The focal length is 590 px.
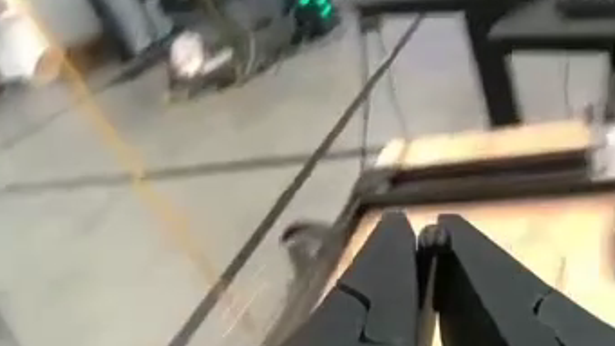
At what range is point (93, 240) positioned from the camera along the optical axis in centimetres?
299.2

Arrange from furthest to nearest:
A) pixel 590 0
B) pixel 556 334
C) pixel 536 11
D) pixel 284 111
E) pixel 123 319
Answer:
pixel 284 111 > pixel 123 319 > pixel 536 11 > pixel 590 0 > pixel 556 334

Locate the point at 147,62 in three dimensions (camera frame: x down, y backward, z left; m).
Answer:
(-0.962, -5.187, 1.366)

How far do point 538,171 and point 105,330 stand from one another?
6.573 feet

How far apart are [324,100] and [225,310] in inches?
69.88

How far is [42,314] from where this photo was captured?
8.403ft

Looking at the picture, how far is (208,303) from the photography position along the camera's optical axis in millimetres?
2220

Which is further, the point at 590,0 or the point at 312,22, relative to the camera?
the point at 312,22

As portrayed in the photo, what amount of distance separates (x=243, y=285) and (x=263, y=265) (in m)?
0.12

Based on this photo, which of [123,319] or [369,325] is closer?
[369,325]

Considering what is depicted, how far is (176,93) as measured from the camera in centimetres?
480.7

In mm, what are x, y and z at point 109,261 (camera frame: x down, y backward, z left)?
(389, -2750, 870)

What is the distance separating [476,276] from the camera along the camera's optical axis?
7.8cm

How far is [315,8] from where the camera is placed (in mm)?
4724

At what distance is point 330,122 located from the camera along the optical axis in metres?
3.29

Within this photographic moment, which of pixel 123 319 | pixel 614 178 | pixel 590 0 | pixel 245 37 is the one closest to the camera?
pixel 614 178

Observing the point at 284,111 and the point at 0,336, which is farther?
the point at 284,111

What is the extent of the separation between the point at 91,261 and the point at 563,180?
100.36 inches

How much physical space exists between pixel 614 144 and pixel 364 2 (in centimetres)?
69.9

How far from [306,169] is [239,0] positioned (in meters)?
2.25

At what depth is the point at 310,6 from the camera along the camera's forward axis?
4.70 meters

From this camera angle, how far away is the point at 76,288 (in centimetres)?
264.1

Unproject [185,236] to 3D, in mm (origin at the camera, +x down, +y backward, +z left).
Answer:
(277, -2710, 533)
